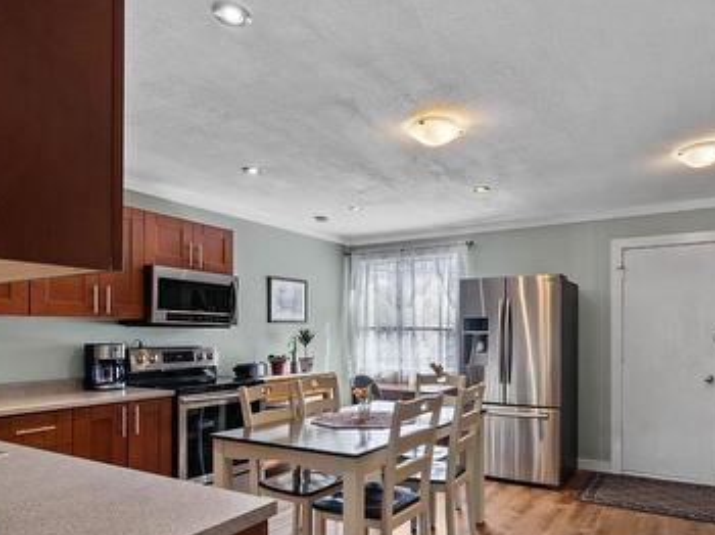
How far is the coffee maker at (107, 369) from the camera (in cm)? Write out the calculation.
Opposite edges: (105, 342), (105, 390)
Physical span ≈ 32.3 cm
Span in the image = 390 - 342 = 48 px
Focal length ≈ 510 px
Depth = focal length · physical span / span in the image = 510 · 32.3 / 48 = 343.2 cm
